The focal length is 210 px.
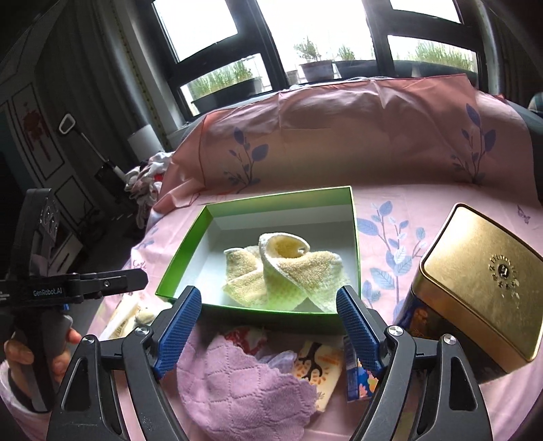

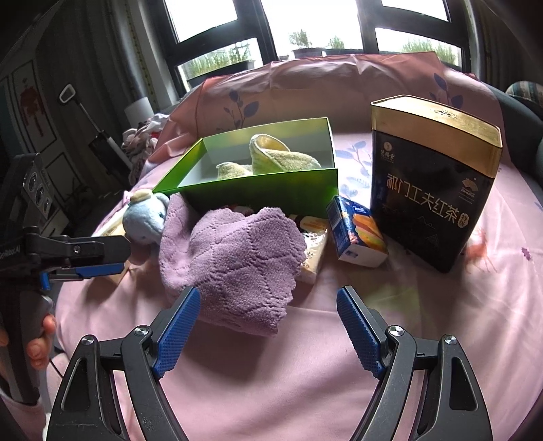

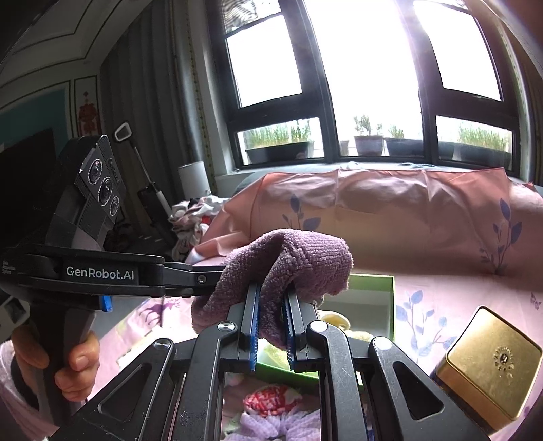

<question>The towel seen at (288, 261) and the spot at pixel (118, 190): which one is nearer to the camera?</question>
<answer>the towel seen at (288, 261)</answer>
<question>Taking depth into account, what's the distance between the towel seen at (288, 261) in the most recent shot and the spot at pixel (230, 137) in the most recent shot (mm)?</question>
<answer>1410 millimetres</answer>
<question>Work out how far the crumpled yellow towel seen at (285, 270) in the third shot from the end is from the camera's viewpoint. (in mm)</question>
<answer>229 millimetres</answer>
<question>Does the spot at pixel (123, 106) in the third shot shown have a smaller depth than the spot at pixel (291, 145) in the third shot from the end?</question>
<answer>no</answer>
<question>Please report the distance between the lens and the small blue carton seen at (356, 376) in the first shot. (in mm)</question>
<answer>147 millimetres</answer>
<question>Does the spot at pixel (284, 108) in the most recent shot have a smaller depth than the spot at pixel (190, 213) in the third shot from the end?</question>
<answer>no</answer>
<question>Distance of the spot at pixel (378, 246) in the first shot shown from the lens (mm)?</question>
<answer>288 millimetres</answer>
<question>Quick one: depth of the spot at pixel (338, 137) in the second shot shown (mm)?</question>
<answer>428 millimetres</answer>
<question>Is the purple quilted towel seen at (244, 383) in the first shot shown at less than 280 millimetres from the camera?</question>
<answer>yes</answer>
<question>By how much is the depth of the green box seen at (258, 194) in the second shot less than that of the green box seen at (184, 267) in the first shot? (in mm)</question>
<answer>76 millimetres</answer>
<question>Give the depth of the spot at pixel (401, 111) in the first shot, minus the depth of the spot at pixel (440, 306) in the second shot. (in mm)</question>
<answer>192 millimetres</answer>
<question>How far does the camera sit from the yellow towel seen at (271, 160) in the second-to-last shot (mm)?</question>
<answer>260 millimetres</answer>
